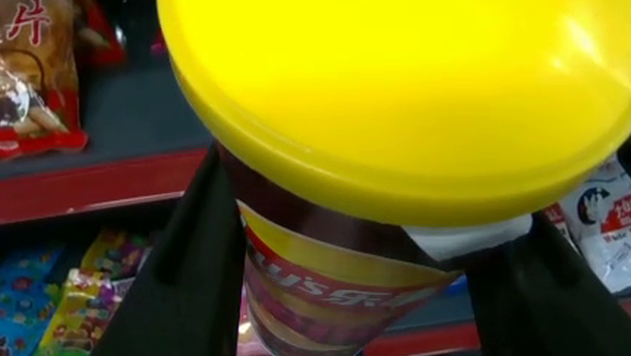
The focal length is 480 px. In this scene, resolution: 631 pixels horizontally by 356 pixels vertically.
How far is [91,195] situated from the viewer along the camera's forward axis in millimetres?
419

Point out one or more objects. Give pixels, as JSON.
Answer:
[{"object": "maroon can", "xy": [403, 34]}]

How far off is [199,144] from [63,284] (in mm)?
577

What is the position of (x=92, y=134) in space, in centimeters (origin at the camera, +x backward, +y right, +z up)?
(-44.5, -20.9, 4.1)

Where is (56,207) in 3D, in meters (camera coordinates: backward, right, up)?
(-0.426, -0.232, -0.027)

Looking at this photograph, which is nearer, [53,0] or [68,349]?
[53,0]

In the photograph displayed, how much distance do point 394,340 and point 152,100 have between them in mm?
477

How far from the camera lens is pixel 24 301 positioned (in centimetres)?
81.6

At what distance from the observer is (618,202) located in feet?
2.420

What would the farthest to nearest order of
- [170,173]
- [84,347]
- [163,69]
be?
[84,347] → [163,69] → [170,173]

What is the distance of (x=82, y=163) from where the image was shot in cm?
41.8

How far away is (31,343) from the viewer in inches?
30.20

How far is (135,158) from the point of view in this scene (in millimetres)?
410

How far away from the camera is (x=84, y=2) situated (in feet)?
1.746

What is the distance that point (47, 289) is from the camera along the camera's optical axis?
0.833 m

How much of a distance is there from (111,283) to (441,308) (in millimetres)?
540

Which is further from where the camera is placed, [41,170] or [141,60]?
[141,60]

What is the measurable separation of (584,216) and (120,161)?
676mm
